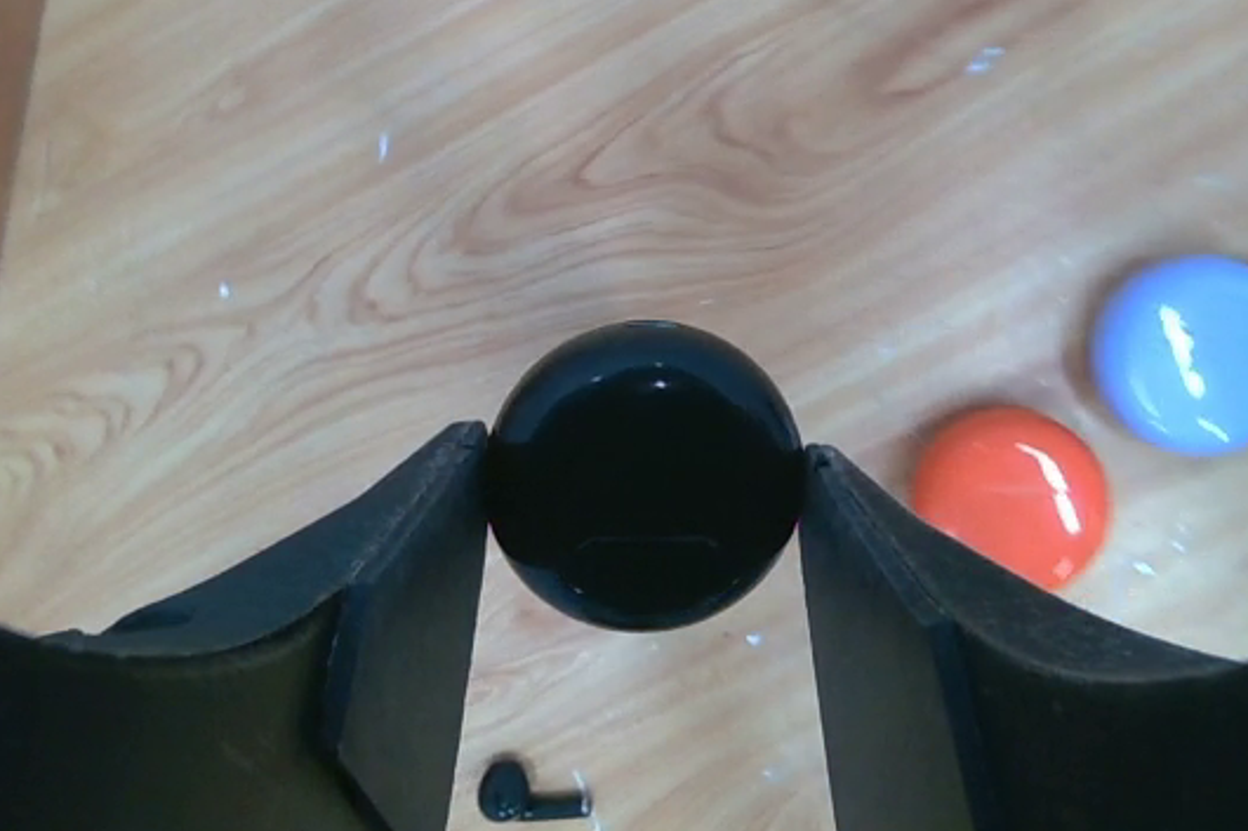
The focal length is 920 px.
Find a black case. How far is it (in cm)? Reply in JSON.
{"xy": [644, 471], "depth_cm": 13.2}
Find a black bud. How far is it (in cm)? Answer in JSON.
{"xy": [530, 796], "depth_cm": 26.9}
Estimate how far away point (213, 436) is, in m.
0.274
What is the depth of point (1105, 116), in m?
0.238
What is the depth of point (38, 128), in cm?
27.2
